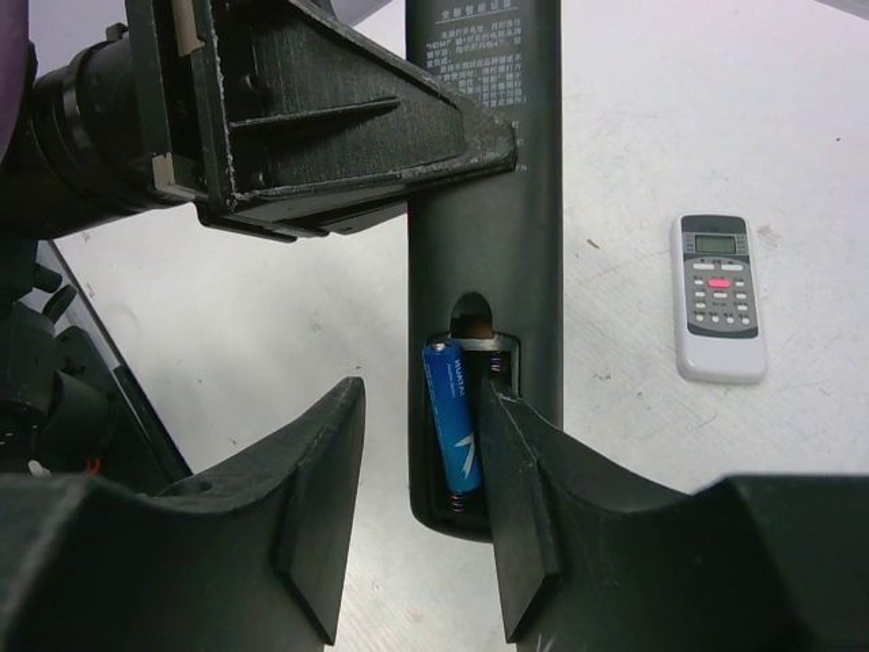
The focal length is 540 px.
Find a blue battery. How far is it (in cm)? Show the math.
Pixel: (441, 359)
Opposite edges: (440, 344), (465, 491)
Span in the image = √((465 - 440)² + (491 - 344)²) = 149 px
Real span ≈ 4.2 cm
Distance from the camera = focal length × real span / span in the image = 540 × 4.2 / 149 = 15.2 cm
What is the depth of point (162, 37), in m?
0.153
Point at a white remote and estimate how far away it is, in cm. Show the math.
Pixel: (720, 329)
Opposite edges: (675, 302), (756, 297)
Span in the image = √((756 - 675)² + (302 - 297)²) = 81 px
Real span ≈ 5.3 cm
Distance from the camera = focal length × real span / span in the image = 540 × 5.3 / 81 = 35.3 cm
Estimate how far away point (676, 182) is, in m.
0.439
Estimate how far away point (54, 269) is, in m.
0.506
